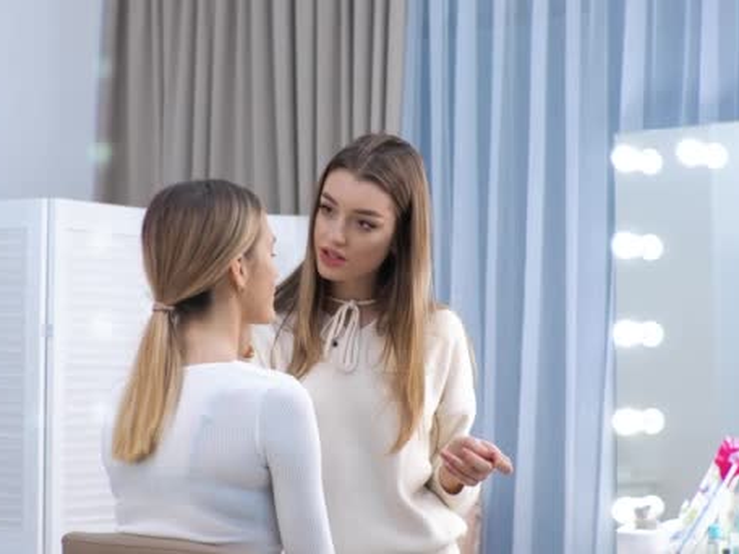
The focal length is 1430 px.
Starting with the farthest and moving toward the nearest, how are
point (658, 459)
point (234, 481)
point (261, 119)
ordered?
point (261, 119) > point (658, 459) > point (234, 481)

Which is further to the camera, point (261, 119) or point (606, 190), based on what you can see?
point (261, 119)

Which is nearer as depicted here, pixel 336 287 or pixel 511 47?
pixel 336 287

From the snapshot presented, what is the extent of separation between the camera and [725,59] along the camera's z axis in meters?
2.67

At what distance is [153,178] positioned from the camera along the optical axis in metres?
3.57

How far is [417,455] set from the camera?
1.72m

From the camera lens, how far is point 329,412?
1.71 m

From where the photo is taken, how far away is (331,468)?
66.8 inches

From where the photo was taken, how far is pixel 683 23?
2.74 m

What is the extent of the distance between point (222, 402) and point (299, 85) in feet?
6.66

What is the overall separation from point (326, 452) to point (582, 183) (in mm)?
1284

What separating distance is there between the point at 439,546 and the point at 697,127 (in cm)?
120

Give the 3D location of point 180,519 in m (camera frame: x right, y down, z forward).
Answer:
(-0.18, 0.23, 1.35)

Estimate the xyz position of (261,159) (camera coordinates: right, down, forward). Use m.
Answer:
(-0.25, -0.28, 3.36)

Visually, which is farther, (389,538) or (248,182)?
(248,182)

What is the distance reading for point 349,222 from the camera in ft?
5.74

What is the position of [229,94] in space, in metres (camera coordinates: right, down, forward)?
(-0.34, -0.44, 3.46)

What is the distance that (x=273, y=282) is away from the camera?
1.47 meters

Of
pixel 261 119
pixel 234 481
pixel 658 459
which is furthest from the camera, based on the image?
pixel 261 119

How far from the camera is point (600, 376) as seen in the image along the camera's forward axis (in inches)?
110

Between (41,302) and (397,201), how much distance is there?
1246 mm

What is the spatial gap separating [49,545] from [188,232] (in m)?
1.55

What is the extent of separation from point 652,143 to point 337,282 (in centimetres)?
110
